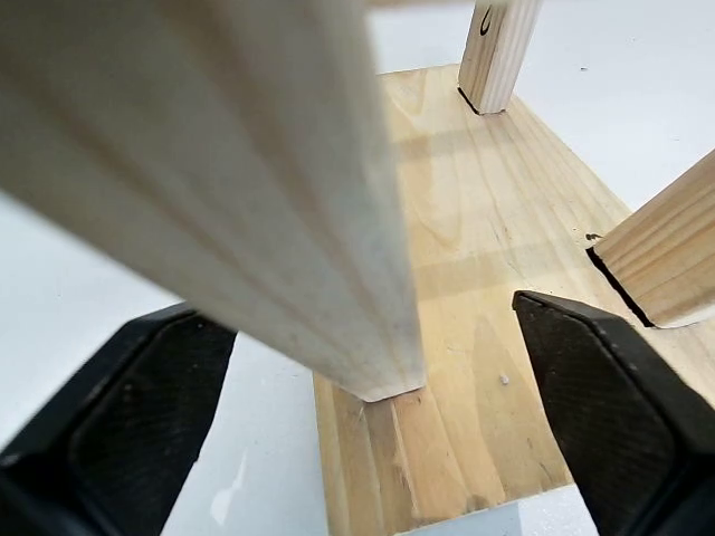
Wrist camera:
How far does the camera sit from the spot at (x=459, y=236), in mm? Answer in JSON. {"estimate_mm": 148}
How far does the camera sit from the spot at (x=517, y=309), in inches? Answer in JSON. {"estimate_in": 3.7}
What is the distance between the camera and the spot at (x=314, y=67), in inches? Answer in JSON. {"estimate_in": 1.4}
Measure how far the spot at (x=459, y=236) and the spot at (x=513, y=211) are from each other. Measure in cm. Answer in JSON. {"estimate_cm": 3.0}
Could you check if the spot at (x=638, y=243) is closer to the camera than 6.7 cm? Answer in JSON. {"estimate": false}
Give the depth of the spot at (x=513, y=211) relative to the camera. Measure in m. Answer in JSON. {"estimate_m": 0.156}
